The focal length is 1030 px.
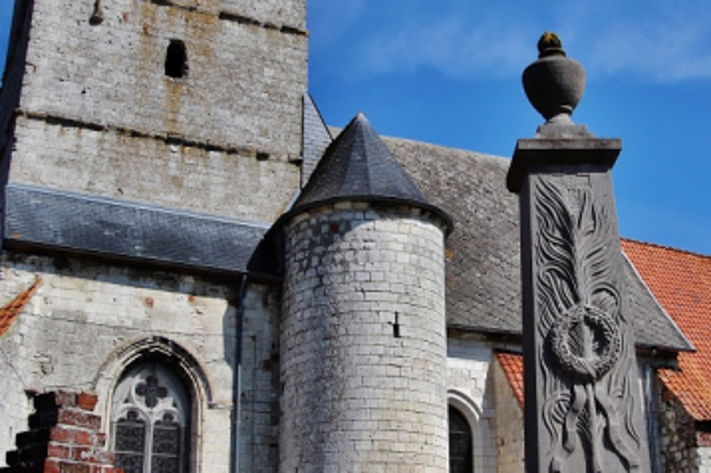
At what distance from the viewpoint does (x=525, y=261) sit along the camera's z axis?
585 centimetres

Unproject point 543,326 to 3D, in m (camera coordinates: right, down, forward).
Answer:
(1.03, 0.50, 5.65)

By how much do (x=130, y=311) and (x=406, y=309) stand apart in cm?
377

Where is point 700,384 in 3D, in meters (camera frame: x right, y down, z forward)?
(6.22, 2.67, 18.43)

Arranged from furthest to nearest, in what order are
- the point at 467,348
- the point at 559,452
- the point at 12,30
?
the point at 12,30 → the point at 467,348 → the point at 559,452

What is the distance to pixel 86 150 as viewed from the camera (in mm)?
15983

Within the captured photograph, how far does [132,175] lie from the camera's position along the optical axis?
1612 centimetres

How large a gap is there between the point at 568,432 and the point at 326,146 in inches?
502

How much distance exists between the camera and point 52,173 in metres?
15.6

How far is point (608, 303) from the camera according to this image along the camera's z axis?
5.65 meters

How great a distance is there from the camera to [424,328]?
14.4 meters

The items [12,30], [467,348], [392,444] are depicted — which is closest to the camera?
[392,444]

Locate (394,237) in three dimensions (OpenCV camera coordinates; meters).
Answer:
(0.55, 0.01, 14.52)

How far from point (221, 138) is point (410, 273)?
14.2ft

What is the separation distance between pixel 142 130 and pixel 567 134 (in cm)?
1142

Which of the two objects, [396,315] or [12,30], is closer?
[396,315]

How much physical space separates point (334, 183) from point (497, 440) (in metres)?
4.71

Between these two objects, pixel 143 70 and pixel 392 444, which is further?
pixel 143 70

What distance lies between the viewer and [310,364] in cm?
1421

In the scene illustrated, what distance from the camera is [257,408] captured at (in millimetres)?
14808

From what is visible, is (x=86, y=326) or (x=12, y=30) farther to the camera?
(x=12, y=30)

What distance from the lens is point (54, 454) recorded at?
441cm

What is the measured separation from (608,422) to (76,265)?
33.7 feet
